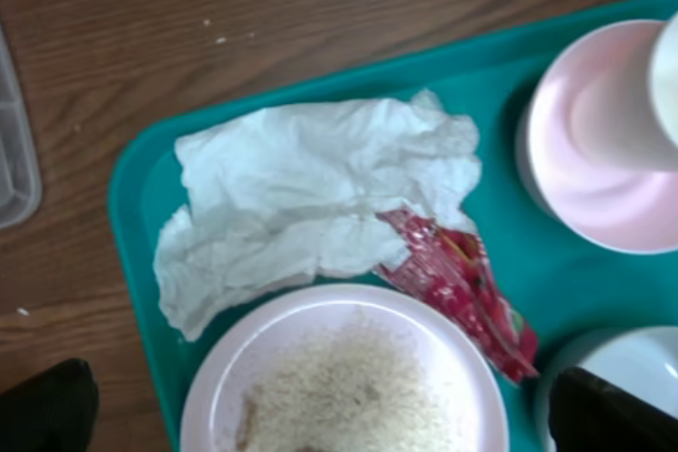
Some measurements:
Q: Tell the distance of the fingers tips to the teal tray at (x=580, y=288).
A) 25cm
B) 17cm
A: A)
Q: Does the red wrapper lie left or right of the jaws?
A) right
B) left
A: A)
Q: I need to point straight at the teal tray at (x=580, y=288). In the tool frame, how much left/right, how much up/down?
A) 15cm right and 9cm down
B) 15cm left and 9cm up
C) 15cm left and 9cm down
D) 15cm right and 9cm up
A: A)
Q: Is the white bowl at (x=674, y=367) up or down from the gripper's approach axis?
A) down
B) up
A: A)
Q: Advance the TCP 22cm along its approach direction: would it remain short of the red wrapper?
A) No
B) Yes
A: A)
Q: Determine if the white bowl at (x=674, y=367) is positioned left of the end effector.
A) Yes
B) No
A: B)
